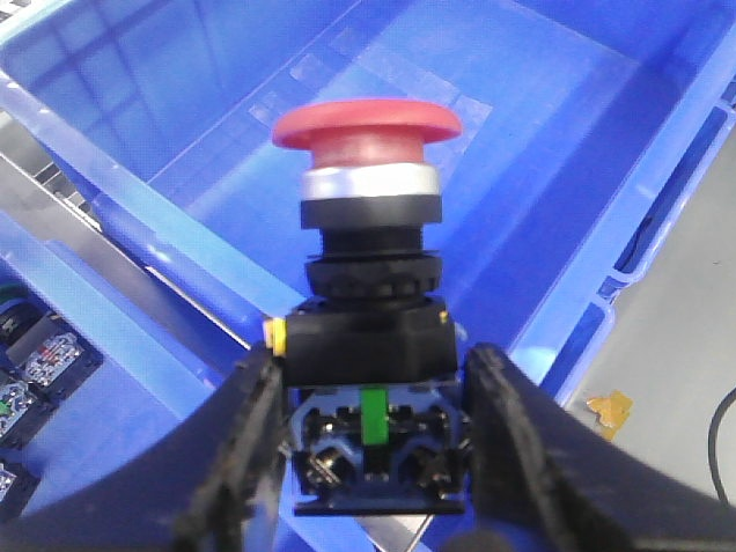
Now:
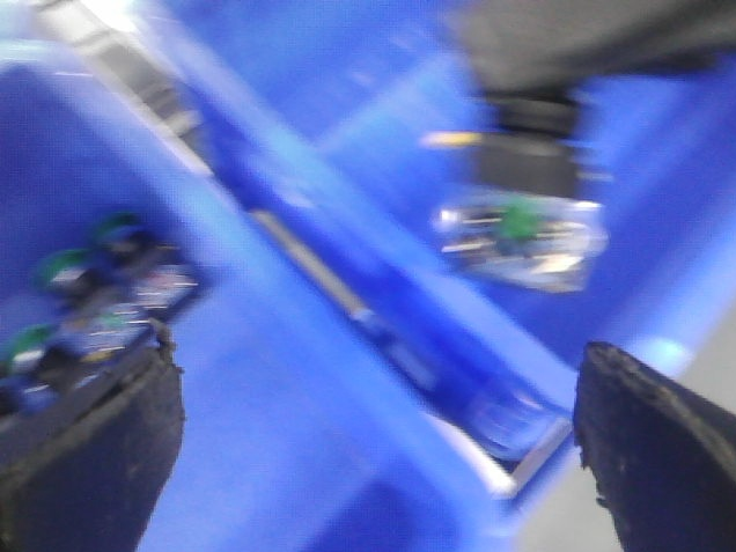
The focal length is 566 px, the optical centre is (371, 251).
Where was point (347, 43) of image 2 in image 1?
[231, 83]
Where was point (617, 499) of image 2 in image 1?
on the gripper
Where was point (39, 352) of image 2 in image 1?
out of view
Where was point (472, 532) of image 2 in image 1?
out of view
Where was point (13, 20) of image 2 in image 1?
out of view
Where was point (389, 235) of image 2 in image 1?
[247, 284]
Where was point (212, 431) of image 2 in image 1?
hidden
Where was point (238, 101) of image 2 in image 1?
[83, 162]
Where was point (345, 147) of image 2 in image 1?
[241, 188]
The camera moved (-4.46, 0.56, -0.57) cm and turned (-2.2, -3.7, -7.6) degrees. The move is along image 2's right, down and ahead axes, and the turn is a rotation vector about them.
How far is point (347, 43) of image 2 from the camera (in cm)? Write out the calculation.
Same point in image 1: (231, 83)
Lens distortion: small
Without the rotation = (231, 83) rotated by (2.2, 3.7, 7.6) degrees = (292, 47)
Parallax in x = 292 - 347 = -55 px
Pixels from centre = 292 - 371 = -79 px
Depth = (focal length * move right - pixels from centre * move ahead) / parallax = (566 * (-4.46) - (-79) * (-0.57)) / (-55) = (-2524.36 - 45.03) / (-55) = -2569.39 / (-55) = 46.7 cm
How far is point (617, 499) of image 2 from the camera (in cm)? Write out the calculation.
Same point in image 1: it moves with the camera, so can't triangulate
Depth by eye ≈ 8.7 cm
